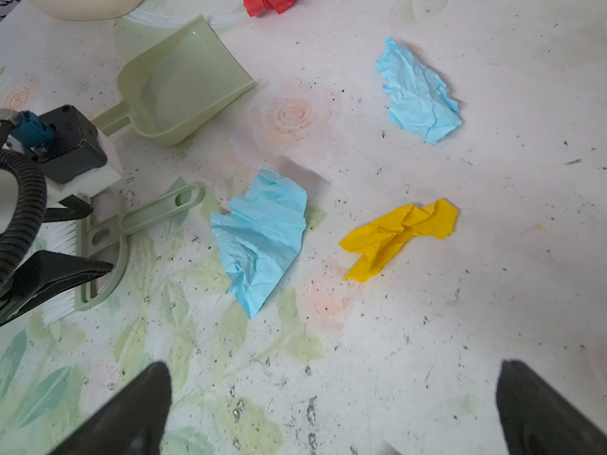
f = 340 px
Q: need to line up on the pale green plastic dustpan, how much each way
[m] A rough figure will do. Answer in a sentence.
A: For the TCP to aim directly at the pale green plastic dustpan, the required in-plane correction is 0.15 m to the left and 0.02 m up.
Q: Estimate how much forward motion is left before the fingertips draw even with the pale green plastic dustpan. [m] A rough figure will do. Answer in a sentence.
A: Along the gripper's pointing direction, the pale green plastic dustpan lies ahead of the fingertips by 0.31 m.
